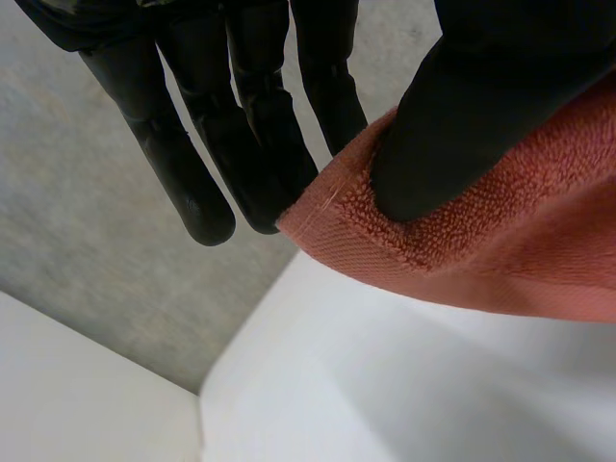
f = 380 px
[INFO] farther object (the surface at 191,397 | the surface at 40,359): The surface at 191,397
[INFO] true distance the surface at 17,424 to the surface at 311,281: 37.9 cm
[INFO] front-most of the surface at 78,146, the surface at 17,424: The surface at 17,424
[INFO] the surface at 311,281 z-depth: 56.1 cm
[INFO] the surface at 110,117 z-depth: 57.1 cm
